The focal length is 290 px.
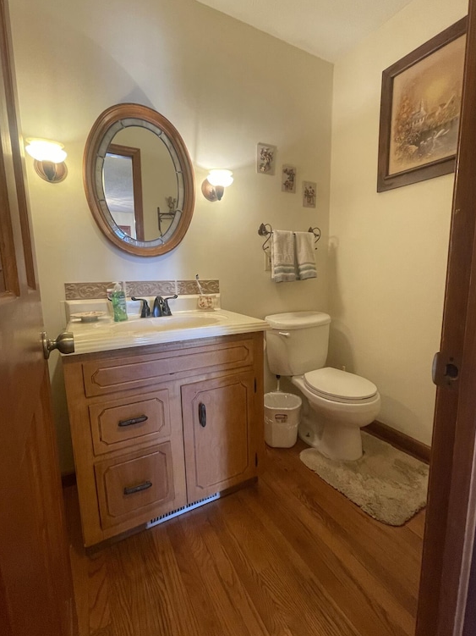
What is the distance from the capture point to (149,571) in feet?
3.66

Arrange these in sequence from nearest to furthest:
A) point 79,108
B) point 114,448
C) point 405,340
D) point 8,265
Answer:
1. point 8,265
2. point 114,448
3. point 79,108
4. point 405,340

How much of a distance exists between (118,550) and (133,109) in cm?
201

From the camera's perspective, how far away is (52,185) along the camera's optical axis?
1.37 m

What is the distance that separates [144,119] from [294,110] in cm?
101

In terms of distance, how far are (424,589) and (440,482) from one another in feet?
0.83

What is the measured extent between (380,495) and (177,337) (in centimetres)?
127

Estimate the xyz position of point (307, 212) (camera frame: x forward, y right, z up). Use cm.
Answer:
(208, 50, 76)

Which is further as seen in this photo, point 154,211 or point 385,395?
point 385,395

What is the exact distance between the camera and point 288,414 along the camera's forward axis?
1.81 metres

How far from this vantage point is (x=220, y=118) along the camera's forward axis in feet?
5.58

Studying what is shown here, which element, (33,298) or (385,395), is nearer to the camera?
(33,298)

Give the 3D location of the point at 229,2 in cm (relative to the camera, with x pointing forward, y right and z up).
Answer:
(157, -4, 170)

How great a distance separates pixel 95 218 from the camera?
146 centimetres

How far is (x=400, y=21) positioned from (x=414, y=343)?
1805 mm

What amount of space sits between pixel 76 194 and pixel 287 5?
5.04 ft

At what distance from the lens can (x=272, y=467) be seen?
167cm

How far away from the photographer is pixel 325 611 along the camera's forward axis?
95 centimetres

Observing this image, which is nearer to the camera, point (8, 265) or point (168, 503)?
point (8, 265)

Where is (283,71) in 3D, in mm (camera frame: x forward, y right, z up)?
(1843, 294, 1558)

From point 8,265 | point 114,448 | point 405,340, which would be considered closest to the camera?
point 8,265

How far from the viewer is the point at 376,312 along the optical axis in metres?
1.91

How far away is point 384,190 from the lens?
1.78 metres
